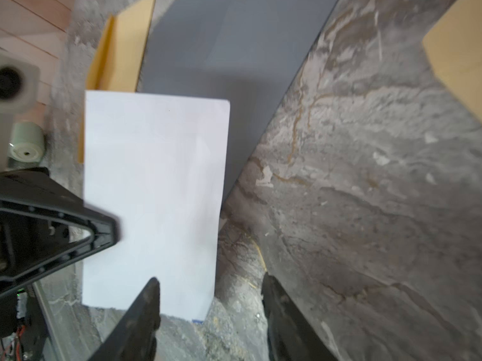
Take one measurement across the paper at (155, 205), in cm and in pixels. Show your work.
Actual size ≈ 7.5 cm
Edge pixels: (84, 200), (219, 211)
Size in pixels = √((219 - 84)² + (211 - 200)²) = 135 px
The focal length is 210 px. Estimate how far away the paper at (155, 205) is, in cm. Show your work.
Distance = focal length · actual size / size in pixels = 210 · 7.5 / 135 = 11.7 cm
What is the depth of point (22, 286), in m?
0.113
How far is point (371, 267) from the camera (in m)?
0.102
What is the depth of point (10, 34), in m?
0.475
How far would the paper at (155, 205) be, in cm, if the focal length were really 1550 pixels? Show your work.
Distance = focal length · actual size / size in pixels = 1550 · 7.5 / 135 = 86.1 cm
